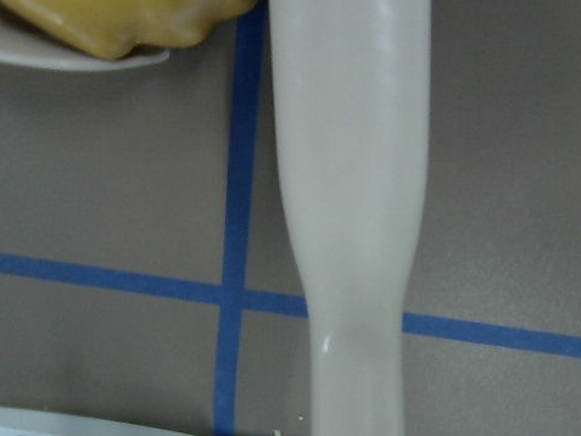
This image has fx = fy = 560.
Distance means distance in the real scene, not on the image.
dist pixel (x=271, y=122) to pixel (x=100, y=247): 0.09 metres
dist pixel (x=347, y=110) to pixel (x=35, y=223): 0.17 metres
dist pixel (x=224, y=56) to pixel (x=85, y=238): 0.10 metres
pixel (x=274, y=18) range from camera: 0.15 metres
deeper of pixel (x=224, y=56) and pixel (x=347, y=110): pixel (x=224, y=56)
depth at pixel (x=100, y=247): 0.24 metres
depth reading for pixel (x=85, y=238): 0.24 metres
